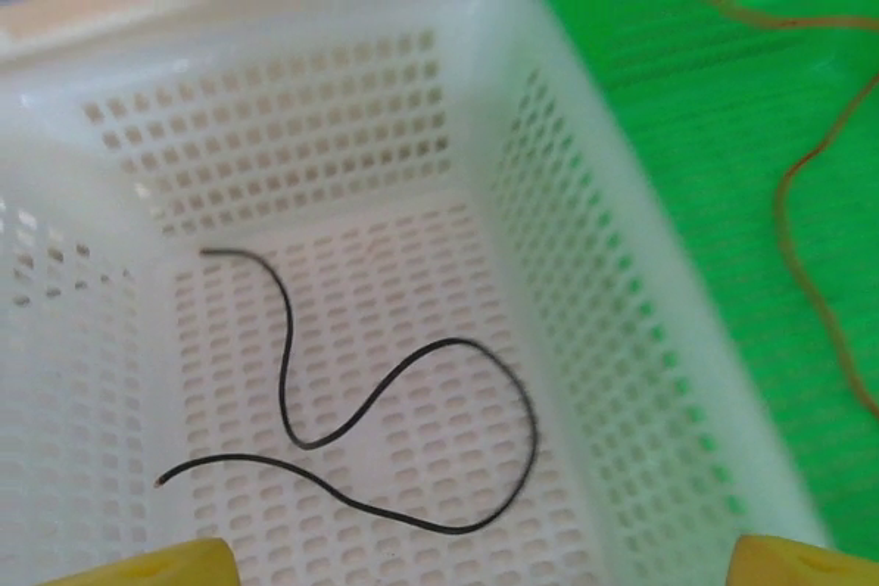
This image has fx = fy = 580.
Is the green basket seen at [722, 102] neither left of the centre nor in the exact middle of the photo? -> Yes.
If the green basket seen at [722, 102] swapped spots with whatever lies at the centre of the frame, would the green basket seen at [722, 102] head left or right? -> Left.
